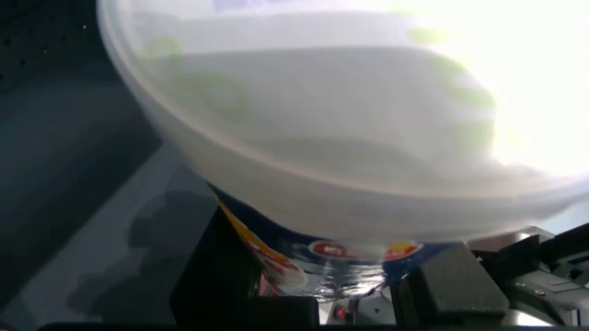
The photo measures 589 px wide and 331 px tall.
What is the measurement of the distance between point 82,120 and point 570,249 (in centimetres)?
48.7

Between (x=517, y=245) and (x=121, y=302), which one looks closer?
(x=121, y=302)

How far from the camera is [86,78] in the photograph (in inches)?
12.11

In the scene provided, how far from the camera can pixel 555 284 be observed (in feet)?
1.076

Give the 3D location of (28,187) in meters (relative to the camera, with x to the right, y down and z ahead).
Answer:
(-0.214, 0.016, 0.244)

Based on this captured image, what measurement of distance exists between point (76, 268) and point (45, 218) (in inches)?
1.98

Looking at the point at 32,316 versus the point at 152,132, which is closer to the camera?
the point at 32,316

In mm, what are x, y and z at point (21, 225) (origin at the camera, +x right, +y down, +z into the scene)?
(-206, 45, 229)

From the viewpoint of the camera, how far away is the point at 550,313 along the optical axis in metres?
0.370

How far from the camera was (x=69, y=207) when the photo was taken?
0.242 metres

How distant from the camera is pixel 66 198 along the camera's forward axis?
245 millimetres

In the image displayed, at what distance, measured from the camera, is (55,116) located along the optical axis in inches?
11.01

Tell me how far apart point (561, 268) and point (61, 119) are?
20.25 inches

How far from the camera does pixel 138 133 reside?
0.287m

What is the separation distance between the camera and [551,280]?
0.325 meters

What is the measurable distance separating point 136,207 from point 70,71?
0.173m

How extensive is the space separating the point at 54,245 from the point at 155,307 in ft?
0.298

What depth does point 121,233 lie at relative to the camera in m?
0.239

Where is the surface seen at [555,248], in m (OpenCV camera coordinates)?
(0.269, 0.084, 0.307)

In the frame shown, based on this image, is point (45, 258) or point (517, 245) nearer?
point (45, 258)

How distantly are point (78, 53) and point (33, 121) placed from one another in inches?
3.65
